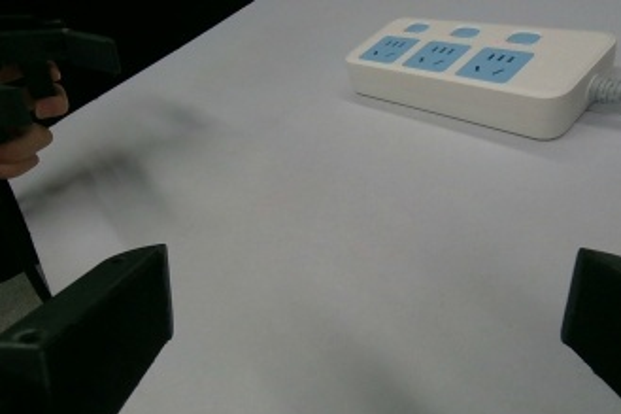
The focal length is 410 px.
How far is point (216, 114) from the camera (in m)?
0.384
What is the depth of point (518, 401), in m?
0.150
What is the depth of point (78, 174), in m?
0.394
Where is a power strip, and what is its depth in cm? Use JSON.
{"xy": [501, 76], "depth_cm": 23.1}
